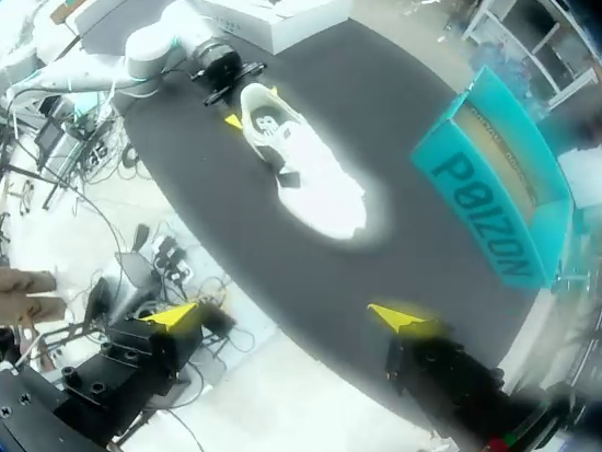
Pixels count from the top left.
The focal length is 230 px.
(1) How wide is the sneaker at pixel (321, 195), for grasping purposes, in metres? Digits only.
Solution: 0.092
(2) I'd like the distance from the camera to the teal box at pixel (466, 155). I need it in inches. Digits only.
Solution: 10.5
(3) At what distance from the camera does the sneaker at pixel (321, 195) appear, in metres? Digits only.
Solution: 0.337
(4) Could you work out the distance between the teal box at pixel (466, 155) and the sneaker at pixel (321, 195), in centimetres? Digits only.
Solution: 24.9
